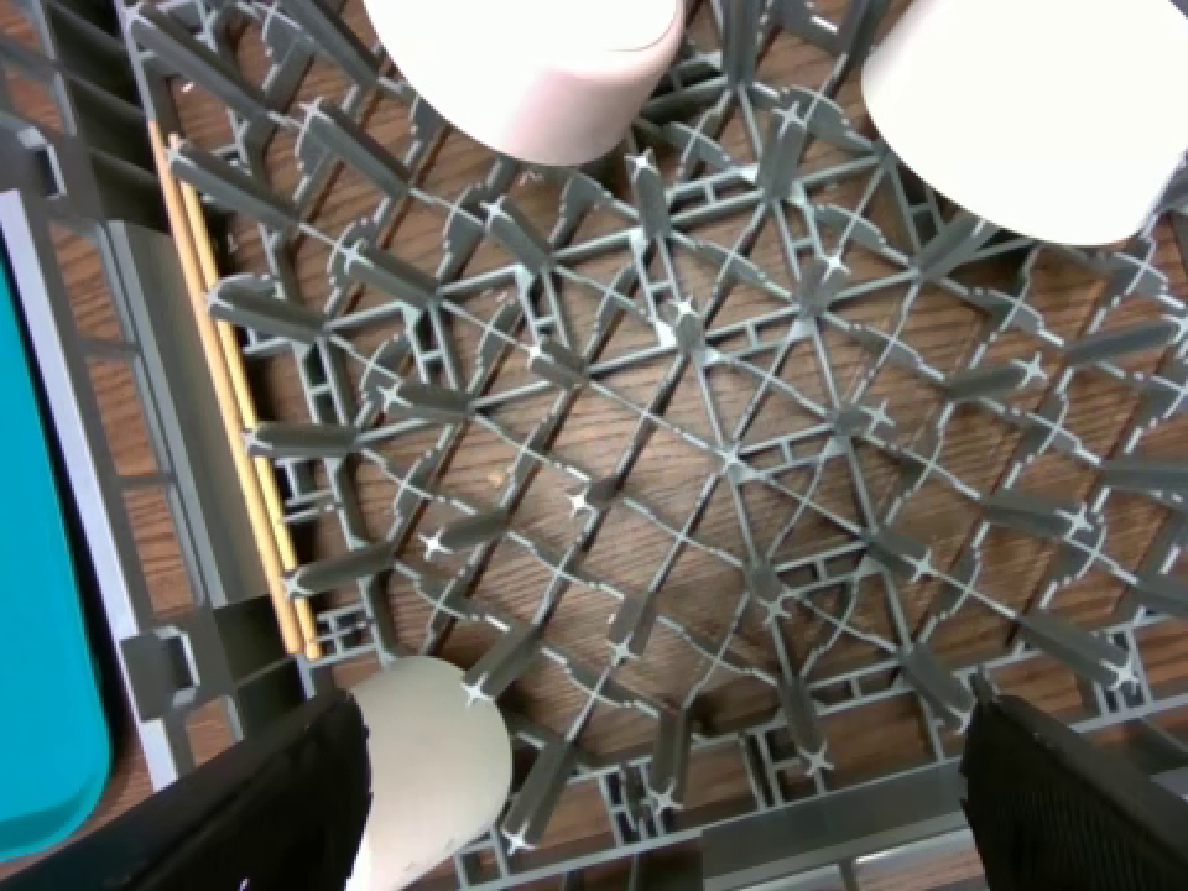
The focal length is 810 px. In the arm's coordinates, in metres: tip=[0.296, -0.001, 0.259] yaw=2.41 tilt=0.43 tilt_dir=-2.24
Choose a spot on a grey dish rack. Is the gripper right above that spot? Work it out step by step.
Grey dish rack: at (75, 65)
Where the gripper would land: (685, 522)
Gap right in the picture ≈ -0.254 m
Gap up in the picture ≈ 0.189 m
Picture right, in the arm's axes = (cos(yaw), sin(yaw)) = (cos(2.41), sin(2.41)) = (-0.744, 0.668)
Picture up, in the arm's axes = (-sin(yaw), cos(yaw)) = (-0.668, -0.744)
Move = gap right × picture right + gap up × picture up = -0.254 × (-0.744, 0.668) + 0.189 × (-0.668, -0.744) = (0.063, -0.310) m
Target = tip + move = (0.296, -0.001) + (0.063, -0.310) = (0.359, -0.311) m
Length of the move = √(0.063² + (-0.310)²) = 0.316 m
Lined up (within 0.02 m)? 0.316 ≥ 0.02, so no
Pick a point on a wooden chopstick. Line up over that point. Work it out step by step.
Wooden chopstick: at (223, 392)
Where the gripper would land: (685, 522)
Gap right in the picture ≈ -0.200 m
Gap up in the picture ≈ 0.055 m
Picture right, in the arm's axes = (cos(yaw), sin(yaw)) = (cos(2.41), sin(2.41)) = (-0.744, 0.668)
Picture up, in the arm's axes = (-sin(yaw), cos(yaw)) = (-0.668, -0.744)
Move = gap right × picture right + gap up × picture up = -0.200 × (-0.744, 0.668) + 0.055 × (-0.668, -0.744) = (0.112, -0.175) m
Target = tip + move = (0.296, -0.001) + (0.112, -0.175) = (0.408, -0.176) m
Length of the move = √(0.112² + (-0.175)²) = 0.208 m
Lined up to begin with (within 0.02 m)? 0.208 ≥ 0.02, so no
